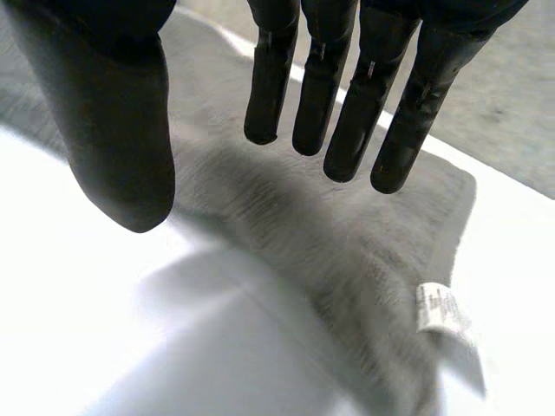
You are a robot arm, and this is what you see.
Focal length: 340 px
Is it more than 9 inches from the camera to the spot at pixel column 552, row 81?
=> Yes.
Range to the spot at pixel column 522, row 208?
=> About 17.3 inches.
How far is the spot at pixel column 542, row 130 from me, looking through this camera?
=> About 19.9 inches.
